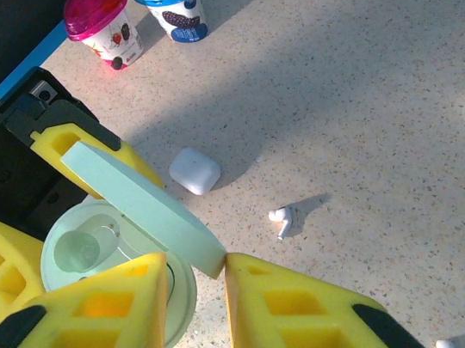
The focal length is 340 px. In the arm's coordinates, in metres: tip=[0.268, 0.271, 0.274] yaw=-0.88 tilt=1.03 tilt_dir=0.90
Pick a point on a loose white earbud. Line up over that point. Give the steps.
Loose white earbud: pixel (282, 217)
Spot straight below the gripper: (195, 270)
Error right in the image ≈ 0.008 m
Error up in the image ≈ 0.093 m
Image right, in the arm's axes = (cos(yaw), sin(yaw)) = (cos(-0.88), sin(-0.88)) = (0.637, -0.771)
Image up, in the arm's axes = (-sin(yaw), cos(yaw)) = (0.771, 0.637)
Move = error right × image right + error up × image up = 0.008 × (0.637, -0.771) + 0.093 × (0.771, 0.637) = (0.077, 0.053) m
New position = tip + move = (0.268, 0.271) + (0.077, 0.053) = (0.345, 0.324) m
Length of the move = √(0.077² + 0.053²) = 0.093 m
Lined up already (within 0.02 m)? 0.093 ≥ 0.02, so no
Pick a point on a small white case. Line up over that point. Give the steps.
Small white case: pixel (195, 170)
Spot straight below the gripper: (195, 270)
Error right in the image ≈ -0.079 m
Error up in the image ≈ 0.155 m
Image right, in the arm's axes = (cos(yaw), sin(yaw)) = (cos(-0.88), sin(-0.88)) = (0.637, -0.771)
Image up, in the arm's axes = (-sin(yaw), cos(yaw)) = (0.771, 0.637)
Move = error right × image right + error up × image up = -0.079 × (0.637, -0.771) + 0.155 × (0.771, 0.637) = (0.069, 0.160) m
New position = tip + move = (0.268, 0.271) + (0.069, 0.160) = (0.337, 0.431) m
Length of the move = √(0.069² + 0.160²) = 0.174 m
Lined up already (within 0.02 m)? 0.174 ≥ 0.02, so no
